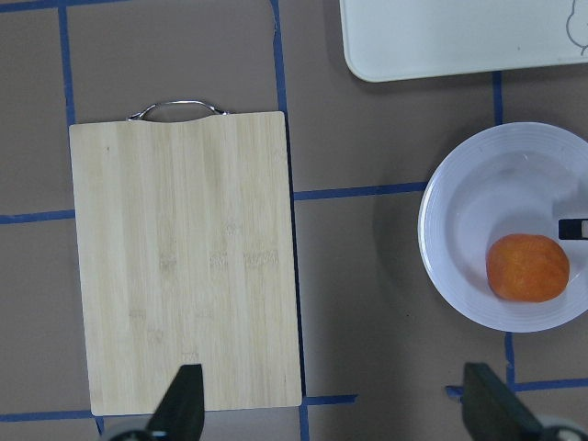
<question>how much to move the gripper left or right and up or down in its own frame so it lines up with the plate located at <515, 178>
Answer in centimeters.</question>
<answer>22.6 cm right; 7.0 cm up.</answer>
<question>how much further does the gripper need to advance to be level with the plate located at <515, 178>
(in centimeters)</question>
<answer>Approx. 31.9 cm.</answer>
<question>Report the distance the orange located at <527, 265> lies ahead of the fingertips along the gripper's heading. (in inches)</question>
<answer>Approx. 10.0 in.</answer>
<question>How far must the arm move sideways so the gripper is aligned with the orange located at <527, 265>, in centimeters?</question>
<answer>21.0 cm right.</answer>
